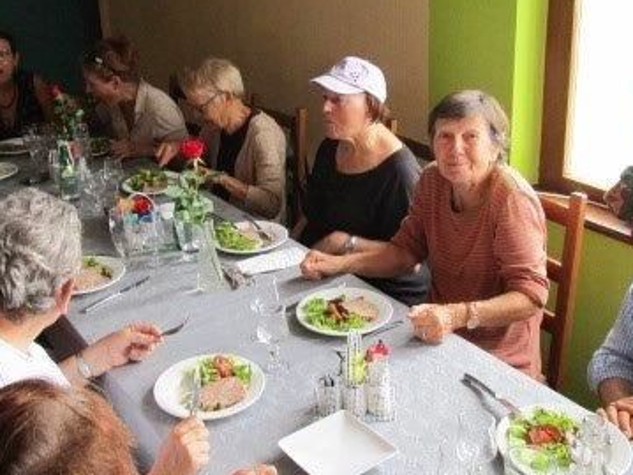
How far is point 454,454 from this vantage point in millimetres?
1358

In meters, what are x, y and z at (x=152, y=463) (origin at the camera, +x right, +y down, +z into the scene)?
(-0.30, 0.42, 1.47)

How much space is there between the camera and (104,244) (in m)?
2.36

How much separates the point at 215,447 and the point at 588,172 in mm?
1773

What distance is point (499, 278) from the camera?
2.03m

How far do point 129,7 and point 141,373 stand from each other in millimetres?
4260

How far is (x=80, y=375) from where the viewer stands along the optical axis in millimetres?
1662

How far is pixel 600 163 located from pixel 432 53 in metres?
0.70

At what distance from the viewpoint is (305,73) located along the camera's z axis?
3733 mm

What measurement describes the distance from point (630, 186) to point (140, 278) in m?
1.44

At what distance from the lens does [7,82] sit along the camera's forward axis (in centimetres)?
364

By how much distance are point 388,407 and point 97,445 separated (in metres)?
0.69

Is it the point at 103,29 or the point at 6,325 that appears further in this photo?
the point at 103,29

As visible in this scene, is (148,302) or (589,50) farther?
(589,50)

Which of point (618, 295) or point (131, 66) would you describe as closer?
point (618, 295)

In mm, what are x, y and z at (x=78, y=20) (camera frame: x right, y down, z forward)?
(-1741, -1584, 5539)

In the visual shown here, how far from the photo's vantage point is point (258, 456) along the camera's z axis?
1.39 metres

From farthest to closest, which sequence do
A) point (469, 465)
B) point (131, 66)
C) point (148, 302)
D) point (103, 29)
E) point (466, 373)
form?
point (103, 29)
point (131, 66)
point (148, 302)
point (466, 373)
point (469, 465)

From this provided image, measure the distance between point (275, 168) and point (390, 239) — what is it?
632 mm

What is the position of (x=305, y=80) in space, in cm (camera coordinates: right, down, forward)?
(-5, -76, 375)

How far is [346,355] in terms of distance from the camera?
1.52 meters

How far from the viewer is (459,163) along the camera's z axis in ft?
6.33

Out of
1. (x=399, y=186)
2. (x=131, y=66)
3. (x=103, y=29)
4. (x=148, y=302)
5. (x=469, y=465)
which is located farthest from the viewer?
(x=103, y=29)
